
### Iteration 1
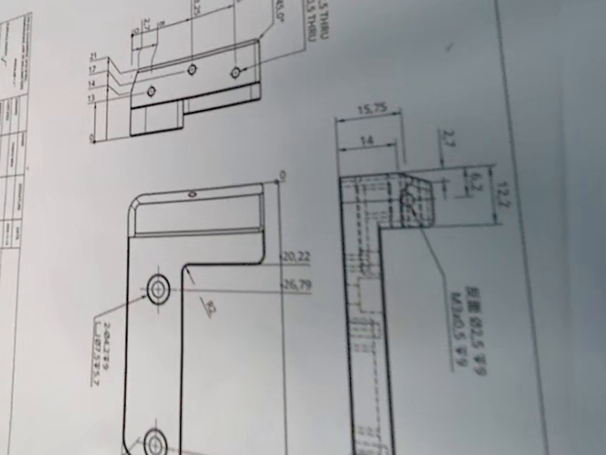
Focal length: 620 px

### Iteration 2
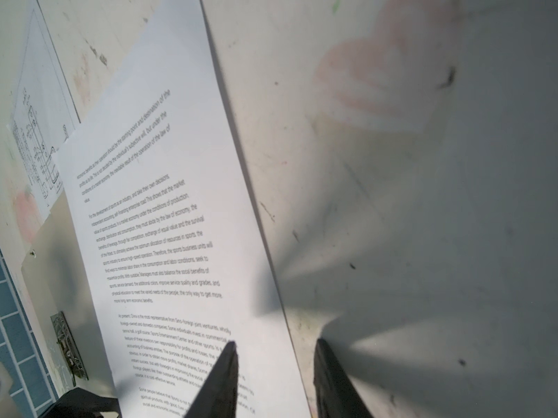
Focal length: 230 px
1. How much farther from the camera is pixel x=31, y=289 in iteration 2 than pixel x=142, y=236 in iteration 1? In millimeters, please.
272
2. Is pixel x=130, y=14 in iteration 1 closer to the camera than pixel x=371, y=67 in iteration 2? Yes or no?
No.

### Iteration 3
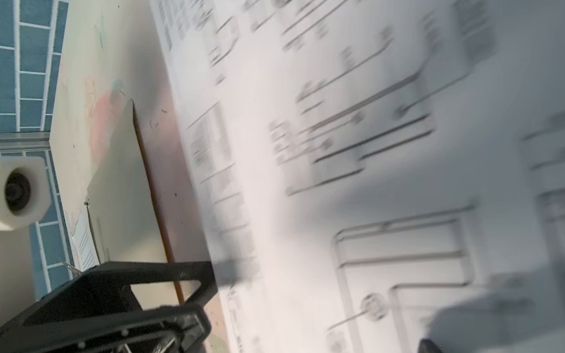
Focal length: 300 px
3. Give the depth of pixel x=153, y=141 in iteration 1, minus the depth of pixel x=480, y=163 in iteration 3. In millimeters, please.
112
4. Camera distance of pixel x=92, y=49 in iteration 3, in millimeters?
372
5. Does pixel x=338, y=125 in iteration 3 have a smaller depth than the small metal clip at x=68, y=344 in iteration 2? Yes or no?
Yes.
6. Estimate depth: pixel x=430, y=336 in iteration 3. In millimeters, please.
91
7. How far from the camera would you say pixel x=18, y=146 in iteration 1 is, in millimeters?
208
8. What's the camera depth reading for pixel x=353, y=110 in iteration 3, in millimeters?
105
